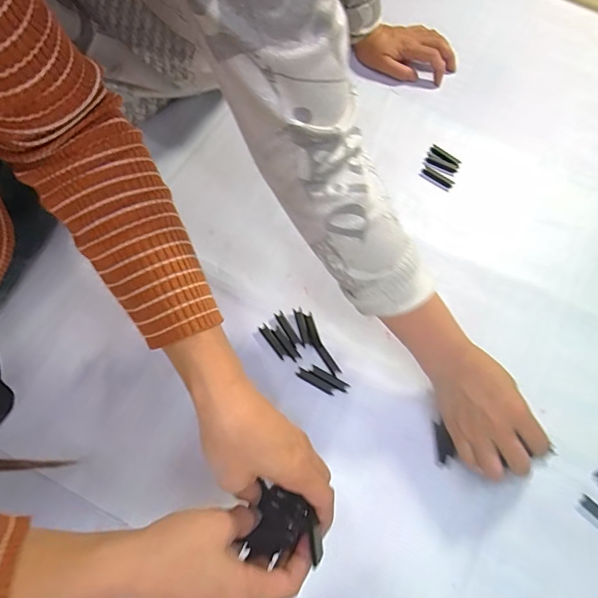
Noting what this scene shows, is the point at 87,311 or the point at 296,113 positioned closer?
the point at 296,113

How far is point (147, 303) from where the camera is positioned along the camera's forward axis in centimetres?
27.9

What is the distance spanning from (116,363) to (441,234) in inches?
16.64

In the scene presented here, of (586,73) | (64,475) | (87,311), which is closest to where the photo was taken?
(64,475)

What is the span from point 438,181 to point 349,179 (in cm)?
31.7

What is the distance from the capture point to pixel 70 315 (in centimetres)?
46.6

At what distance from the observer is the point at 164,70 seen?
0.481 metres

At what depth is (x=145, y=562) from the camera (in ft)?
0.818

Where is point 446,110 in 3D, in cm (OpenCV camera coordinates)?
(22.9, -29.3, 63.8)

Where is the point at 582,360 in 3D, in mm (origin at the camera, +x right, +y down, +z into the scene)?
(327, 71, 469)

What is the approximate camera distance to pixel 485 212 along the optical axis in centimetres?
55.1

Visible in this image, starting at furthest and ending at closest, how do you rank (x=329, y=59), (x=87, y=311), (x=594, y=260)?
(x=594, y=260) > (x=87, y=311) > (x=329, y=59)

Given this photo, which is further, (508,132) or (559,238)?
(508,132)

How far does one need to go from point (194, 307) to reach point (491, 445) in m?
0.299

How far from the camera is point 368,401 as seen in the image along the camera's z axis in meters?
0.445

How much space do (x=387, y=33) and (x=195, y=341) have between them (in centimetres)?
59.9

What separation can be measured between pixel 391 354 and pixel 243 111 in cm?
30.0

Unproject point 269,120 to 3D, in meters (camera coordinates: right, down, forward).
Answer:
(-0.020, -0.119, 0.279)

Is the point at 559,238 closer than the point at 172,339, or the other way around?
the point at 172,339

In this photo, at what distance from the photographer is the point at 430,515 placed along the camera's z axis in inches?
15.88

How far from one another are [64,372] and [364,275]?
33.3cm

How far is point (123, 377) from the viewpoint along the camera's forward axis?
1.493 feet

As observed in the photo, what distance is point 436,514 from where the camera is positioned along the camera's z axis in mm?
404
